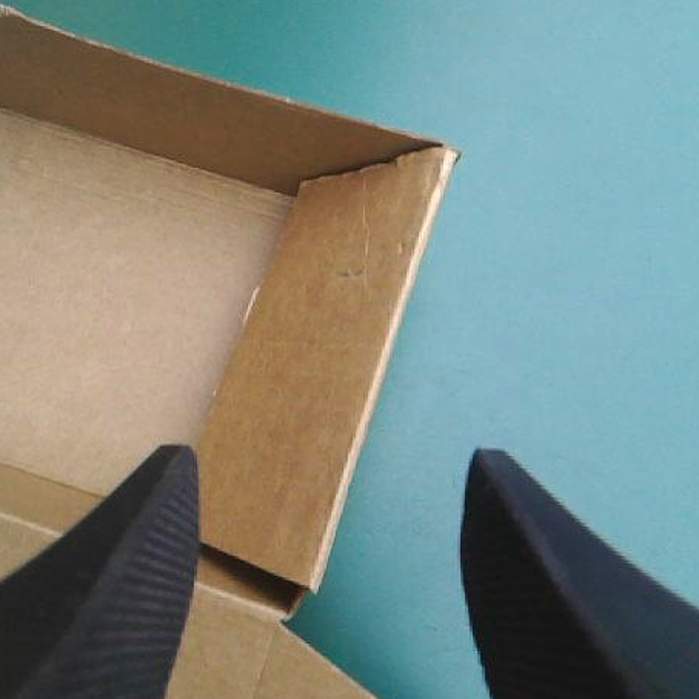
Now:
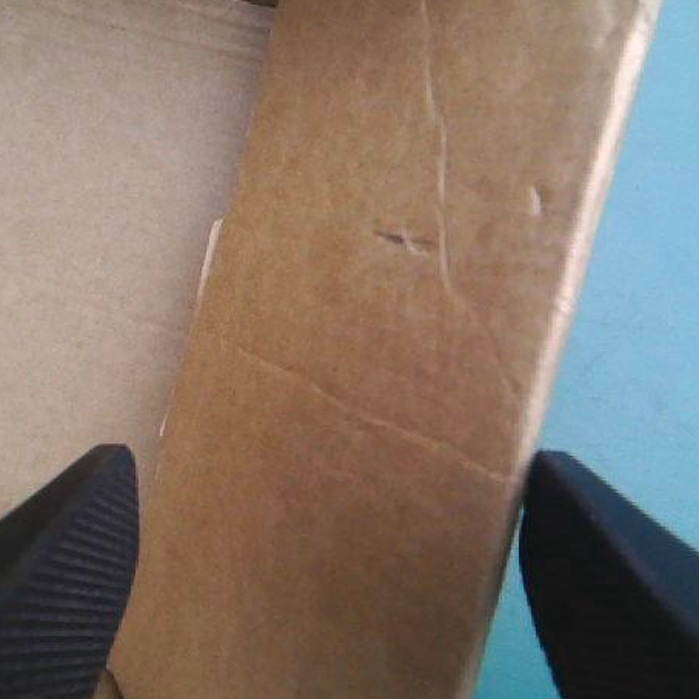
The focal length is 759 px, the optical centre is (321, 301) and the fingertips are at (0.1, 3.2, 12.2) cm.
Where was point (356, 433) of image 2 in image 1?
[321, 354]
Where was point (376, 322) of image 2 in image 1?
[334, 309]
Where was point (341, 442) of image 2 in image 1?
[313, 361]
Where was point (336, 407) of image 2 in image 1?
[312, 348]
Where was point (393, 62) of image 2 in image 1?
[350, 208]
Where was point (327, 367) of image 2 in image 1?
[310, 333]
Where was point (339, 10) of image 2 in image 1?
[328, 190]
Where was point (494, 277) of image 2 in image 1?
[383, 278]
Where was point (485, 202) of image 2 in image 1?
[382, 252]
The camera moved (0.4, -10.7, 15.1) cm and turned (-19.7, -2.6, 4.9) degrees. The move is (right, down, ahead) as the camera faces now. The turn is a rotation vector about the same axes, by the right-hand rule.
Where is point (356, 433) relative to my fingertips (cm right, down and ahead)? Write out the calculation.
Same point in image 1: (321, 354)
Lens distortion: small
With the camera's turn undone = (321, 354) rotated by (19.7, 2.6, -4.9) degrees = (350, 86)
Shift in y = 86 - 433 = -347 px
Pixels from centre = 86 - 301 = -215 px
Depth = (focal length * move down - pixels from centre * move ahead) / shift = (759 * (-10.7) - (-215) * 15.1) / (-347) = (-8121.3 - (-3246.5)) / (-347) = -4874.8 / (-347) = 14.0 cm
Right of the camera = (x - centre x) * depth / focal length = (356 - 321) * 14.0 / 759 = 0.6 cm
Down from the camera = (y - centre y) * depth / focal length = (433 - 301) * 14.0 / 759 = 2.4 cm
From the fingertips = (right, down, depth) - fingertips = (0.6, 2.4, 14.0) - (0.1, 3.2, 12.2) = (0.5, -0.8, 1.8) cm
If I closed now, would that point be between the fingertips? no
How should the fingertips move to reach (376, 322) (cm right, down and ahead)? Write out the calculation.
Same point in image 1: (334, 309)
Lens distortion: small
With the camera's turn undone = (334, 309) rotated by (19.7, 2.6, -4.9) degrees = (360, 35)
Shift in y = 35 - 322 = -287 px
Pixels from centre = 35 - 301 = -266 px
Depth = (focal length * move down - pixels from centre * move ahead) / shift = (759 * (-10.7) - (-266) * 15.1) / (-287) = (-8121.3 - (-4016.6)) / (-287) = -4104.7 / (-287) = 14.3 cm
Right of the camera = (x - centre x) * depth / focal length = (376 - 321) * 14.3 / 759 = 1.0 cm
Down from the camera = (y - centre y) * depth / focal length = (322 - 301) * 14.3 / 759 = 0.4 cm
From the fingertips = (right, down, depth) - fingertips = (1.0, 0.4, 14.3) - (0.1, 3.2, 12.2) = (0.9, -2.8, 2.1) cm
If I closed now, would that point be between the fingertips? no
